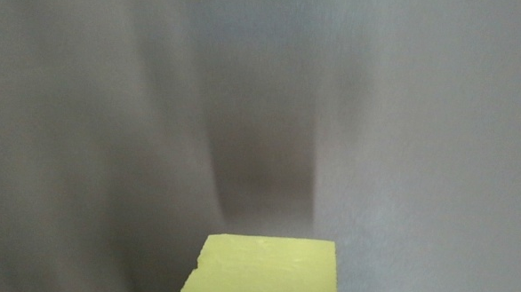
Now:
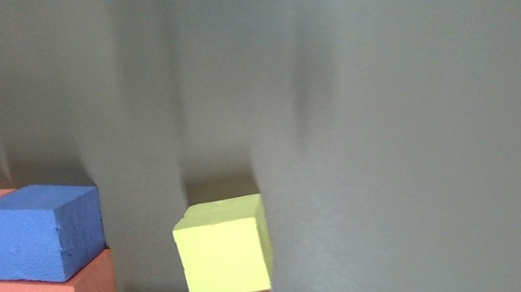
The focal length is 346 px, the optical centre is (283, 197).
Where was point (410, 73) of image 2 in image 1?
[384, 264]
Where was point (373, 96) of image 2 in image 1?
[347, 285]
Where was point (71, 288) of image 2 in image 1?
out of view
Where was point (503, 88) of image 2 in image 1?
[489, 276]
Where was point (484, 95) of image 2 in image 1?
[468, 282]
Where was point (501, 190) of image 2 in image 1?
out of view
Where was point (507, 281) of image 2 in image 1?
out of view
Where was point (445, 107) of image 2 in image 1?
out of view
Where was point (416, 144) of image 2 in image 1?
out of view
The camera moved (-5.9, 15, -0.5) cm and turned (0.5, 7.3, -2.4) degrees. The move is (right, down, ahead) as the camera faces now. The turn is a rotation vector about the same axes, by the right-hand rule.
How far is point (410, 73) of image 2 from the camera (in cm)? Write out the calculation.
Match in image 1: (384, 264)
Lens distortion: small
Corrected for the turn = (384, 264) rotated by (-0.5, -7.3, 2.4) degrees = (335, 268)
Parallax in y = 268 - 73 = 195 px
Pixels from centre = 268 - 197 = 71 px
Depth = (focal length × move down - pixels from centre × move ahead) / parallax = (346 × 15 - 71 × (-0.5)) / 195 = (5190 - (-35.5)) / 195 = 5225.5 / 195 = 26.8 cm
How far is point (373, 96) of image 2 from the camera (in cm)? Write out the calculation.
Match in image 1: (347, 285)
Lens distortion: small
Corrected for the turn = (347, 285) rotated by (-0.5, -7.3, 2.4) degrees = (299, 289)
Parallax in y = 289 - 96 = 193 px
Pixels from centre = 289 - 197 = 92 px
Depth = (focal length × move down - pixels from centre × move ahead) / parallax = (346 × 15 - 92 × (-0.5)) / 193 = (5190 - (-46)) / 193 = 5236 / 193 = 27.1 cm
